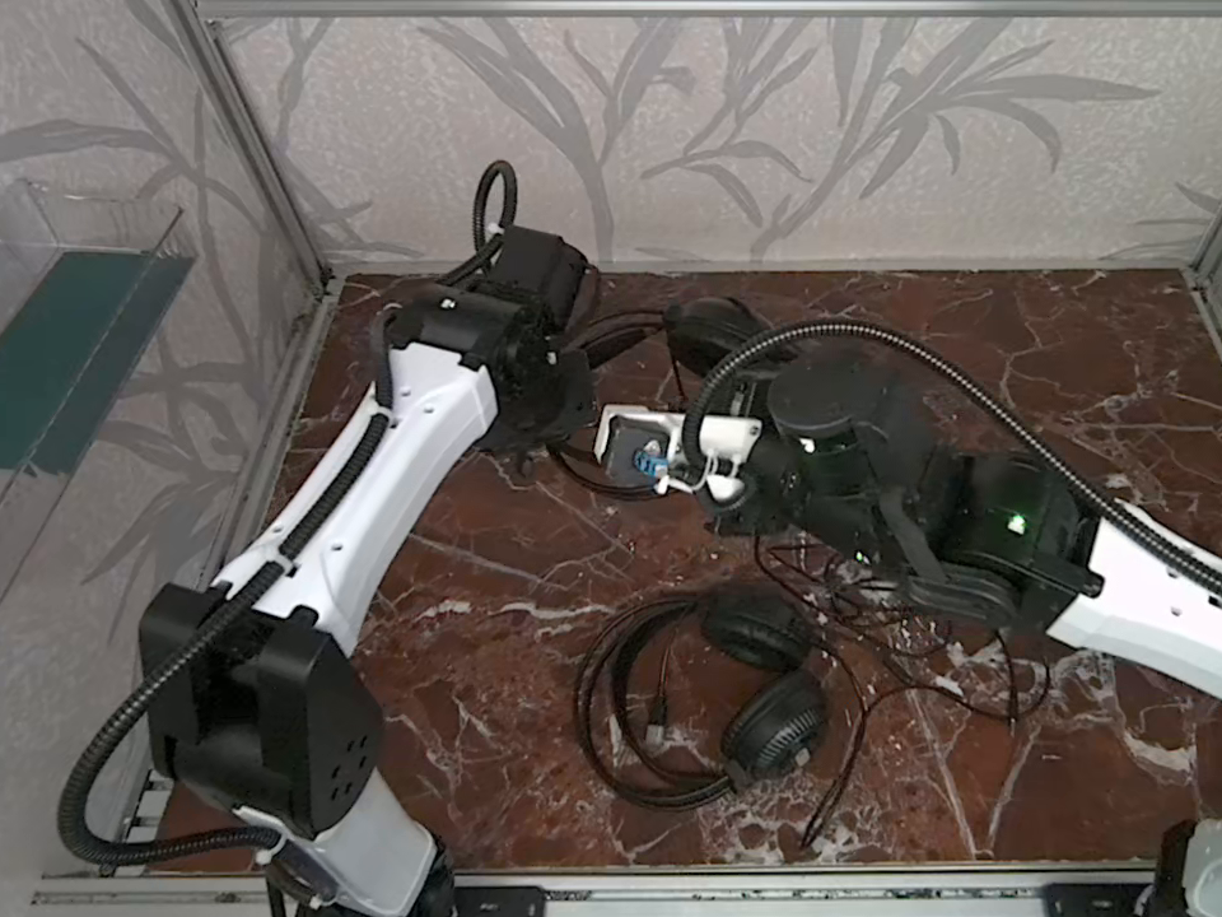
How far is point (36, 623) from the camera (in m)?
0.782
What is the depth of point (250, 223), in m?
1.133
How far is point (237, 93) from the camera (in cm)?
103.2
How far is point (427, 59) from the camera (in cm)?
103.8
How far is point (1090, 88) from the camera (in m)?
1.078
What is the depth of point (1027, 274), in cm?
123.9
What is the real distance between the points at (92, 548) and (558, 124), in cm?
64.0
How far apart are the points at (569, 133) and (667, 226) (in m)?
0.180
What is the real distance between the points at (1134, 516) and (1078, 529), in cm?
2.6
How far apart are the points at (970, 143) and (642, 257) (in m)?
0.450
